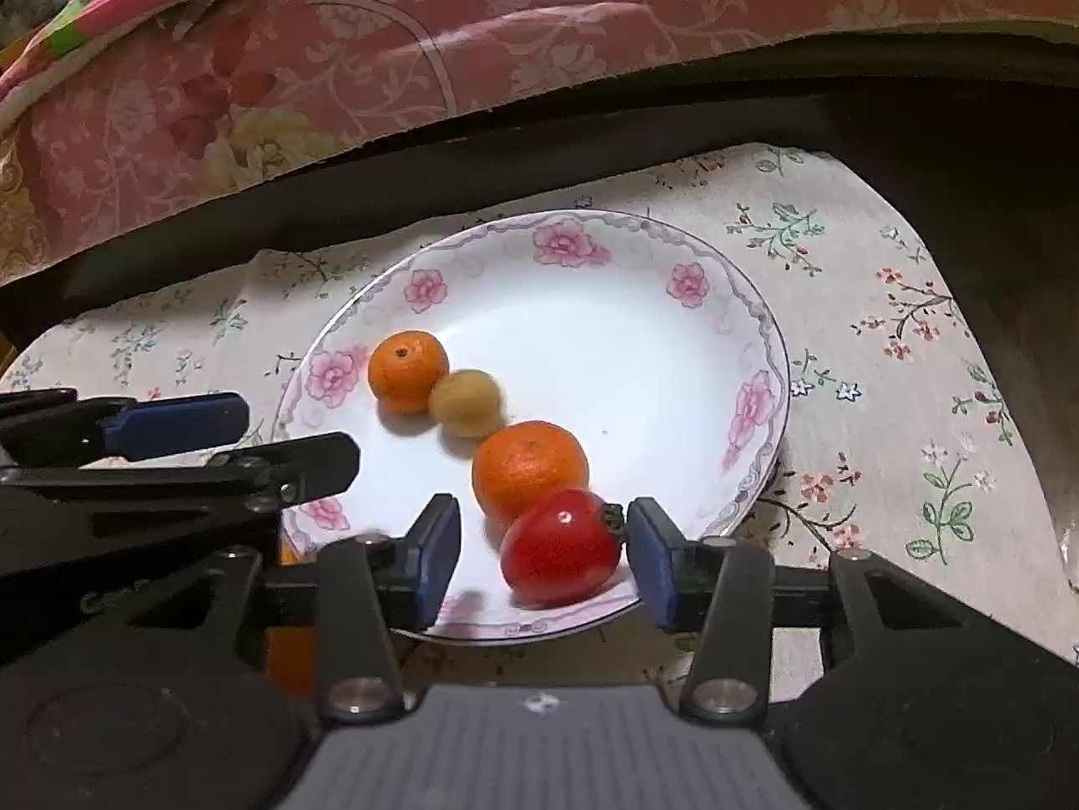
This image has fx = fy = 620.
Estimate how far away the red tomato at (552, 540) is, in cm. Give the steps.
Real size ≈ 2.9 cm
Opposite edges: (535, 503), (581, 600)
Size in the image = sqrt((581 - 535)^2 + (600 - 503)^2) = 107 px
Distance = focal length * real size / size in the image = 620 * 2.9 / 107 = 16.8 cm
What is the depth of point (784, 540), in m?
0.182
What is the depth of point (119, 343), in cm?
34.6
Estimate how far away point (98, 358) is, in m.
0.343
